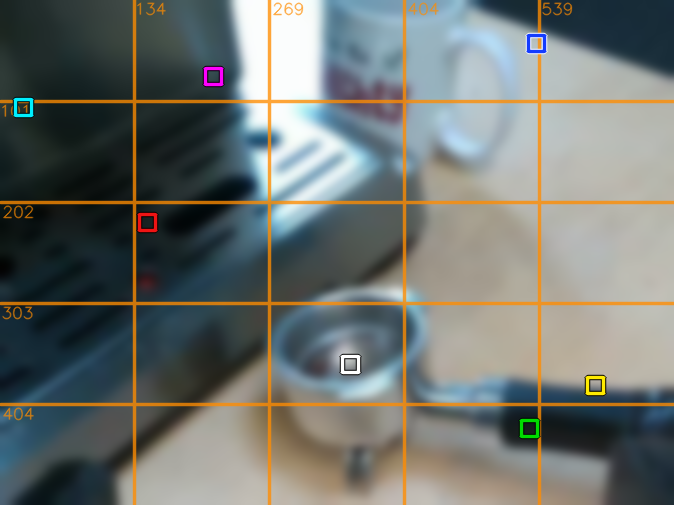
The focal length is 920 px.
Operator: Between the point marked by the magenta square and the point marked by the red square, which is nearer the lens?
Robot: The point marked by the red square.
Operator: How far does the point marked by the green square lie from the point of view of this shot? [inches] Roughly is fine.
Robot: Around 13 inches.
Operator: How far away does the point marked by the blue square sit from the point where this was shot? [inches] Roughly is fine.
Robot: Around 27 inches.
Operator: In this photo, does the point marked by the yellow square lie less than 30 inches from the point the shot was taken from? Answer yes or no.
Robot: Yes.
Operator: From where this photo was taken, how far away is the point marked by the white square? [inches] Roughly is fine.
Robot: Around 15 inches.
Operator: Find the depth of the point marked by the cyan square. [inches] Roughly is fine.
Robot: Around 16 inches.
